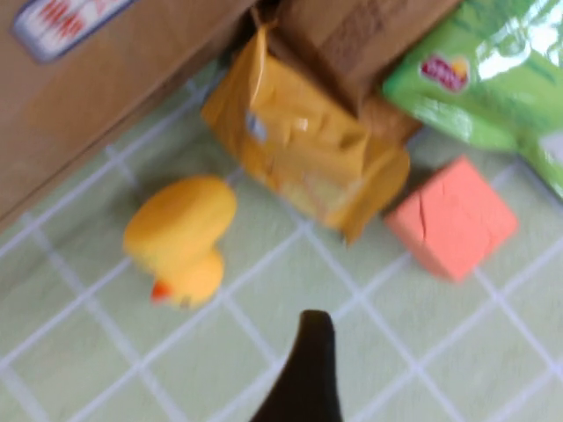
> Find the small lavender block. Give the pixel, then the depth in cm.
I don't see any small lavender block in this image.
> Find a yellow packet. Give the pixel, then the depth in cm.
(300,150), 20.3 centimeters
> Is there a yellow toy duck in this image? (yes/no)
yes
